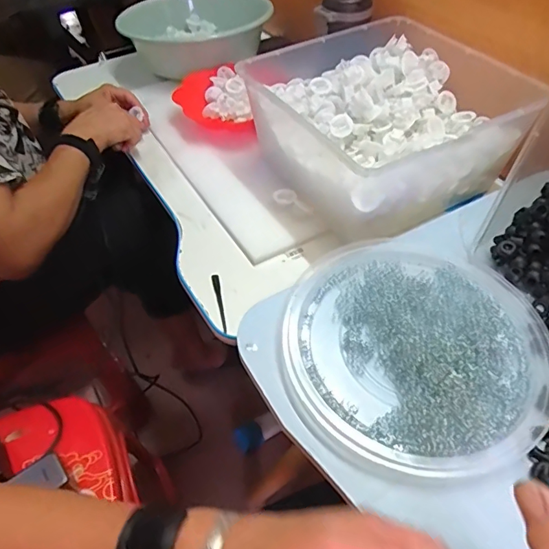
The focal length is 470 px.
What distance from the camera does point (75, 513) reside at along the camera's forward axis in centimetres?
30.0

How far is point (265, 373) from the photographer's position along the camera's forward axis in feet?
1.401

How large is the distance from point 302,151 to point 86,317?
0.494m

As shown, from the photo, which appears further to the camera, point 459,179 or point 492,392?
point 459,179

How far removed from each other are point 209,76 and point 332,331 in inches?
23.41

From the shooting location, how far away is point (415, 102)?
0.678 meters

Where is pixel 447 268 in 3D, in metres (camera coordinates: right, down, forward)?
(0.179, -0.006, 0.495)

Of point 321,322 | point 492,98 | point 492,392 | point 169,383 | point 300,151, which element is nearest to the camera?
point 492,392

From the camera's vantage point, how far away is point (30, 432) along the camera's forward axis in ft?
2.298

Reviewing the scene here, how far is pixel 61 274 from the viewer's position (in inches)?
30.10

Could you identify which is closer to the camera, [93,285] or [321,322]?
[321,322]

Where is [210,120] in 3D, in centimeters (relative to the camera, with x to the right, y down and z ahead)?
(-10.8, -26.0, 79.2)

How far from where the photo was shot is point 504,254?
19.40 inches

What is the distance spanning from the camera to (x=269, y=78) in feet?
2.249

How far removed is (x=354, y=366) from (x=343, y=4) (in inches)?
22.66

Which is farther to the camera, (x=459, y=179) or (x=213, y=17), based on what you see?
(x=213, y=17)

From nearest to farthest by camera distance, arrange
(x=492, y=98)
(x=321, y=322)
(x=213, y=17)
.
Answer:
(x=321, y=322) < (x=492, y=98) < (x=213, y=17)

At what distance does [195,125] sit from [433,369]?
583mm

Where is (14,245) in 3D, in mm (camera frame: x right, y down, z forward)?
(-300, -33, 538)

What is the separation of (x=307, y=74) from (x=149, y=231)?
355mm

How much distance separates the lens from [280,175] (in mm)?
693

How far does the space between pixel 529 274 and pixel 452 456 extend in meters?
0.210

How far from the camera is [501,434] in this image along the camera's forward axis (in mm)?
382
